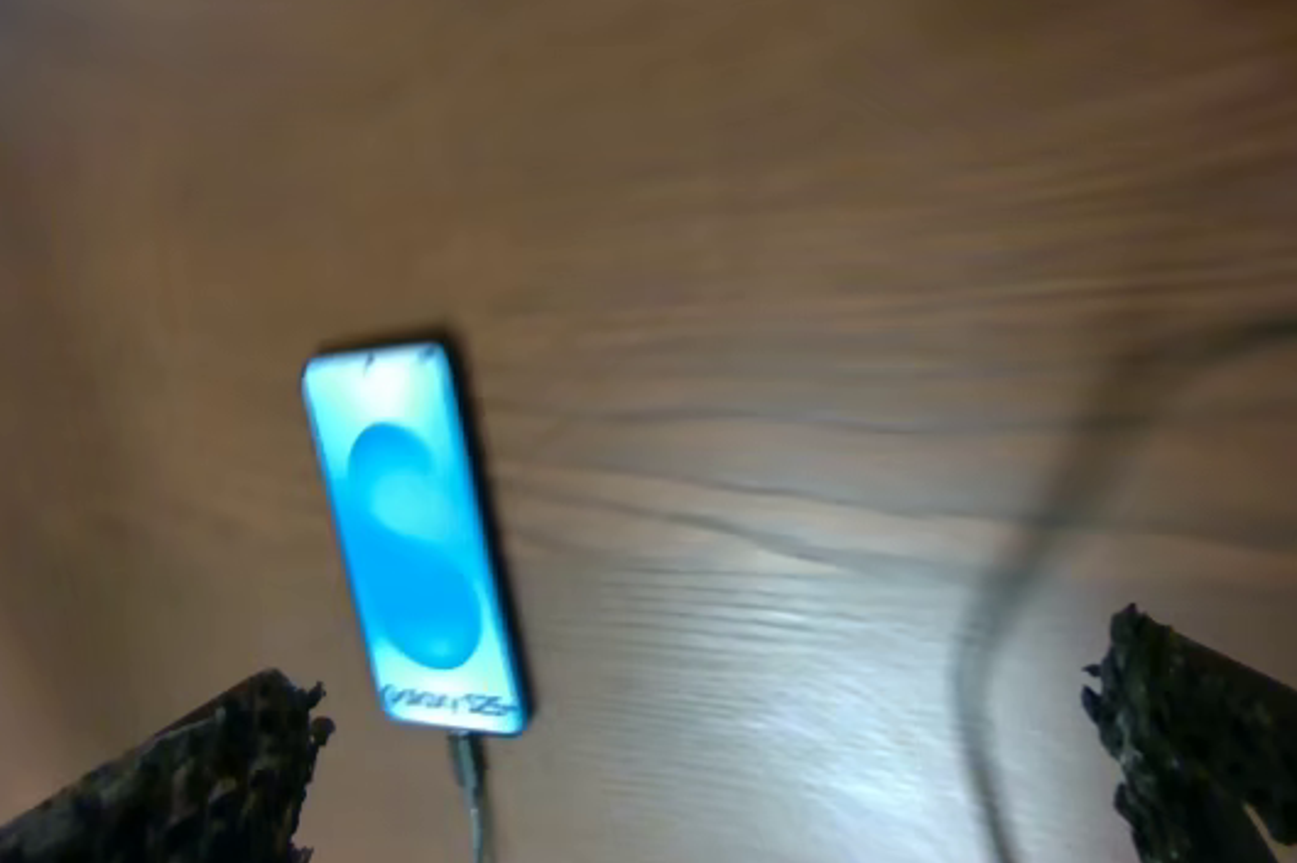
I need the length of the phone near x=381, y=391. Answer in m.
0.157 m
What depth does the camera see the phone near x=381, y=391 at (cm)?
29.8 cm
